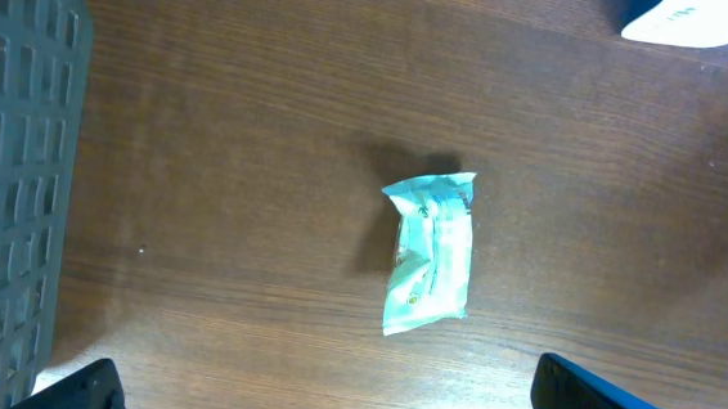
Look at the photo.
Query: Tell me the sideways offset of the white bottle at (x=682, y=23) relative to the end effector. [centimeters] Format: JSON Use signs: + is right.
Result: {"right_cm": 25.0}
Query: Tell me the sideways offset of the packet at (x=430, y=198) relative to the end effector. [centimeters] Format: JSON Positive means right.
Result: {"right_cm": 7.1}
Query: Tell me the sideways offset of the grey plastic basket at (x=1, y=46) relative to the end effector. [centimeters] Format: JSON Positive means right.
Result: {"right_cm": -16.7}
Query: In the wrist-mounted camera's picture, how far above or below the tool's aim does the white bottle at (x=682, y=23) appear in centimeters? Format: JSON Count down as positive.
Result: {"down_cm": -7.6}
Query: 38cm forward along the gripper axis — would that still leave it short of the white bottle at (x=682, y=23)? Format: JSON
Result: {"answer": false}
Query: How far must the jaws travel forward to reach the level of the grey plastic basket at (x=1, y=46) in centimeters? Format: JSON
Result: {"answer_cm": 15.9}
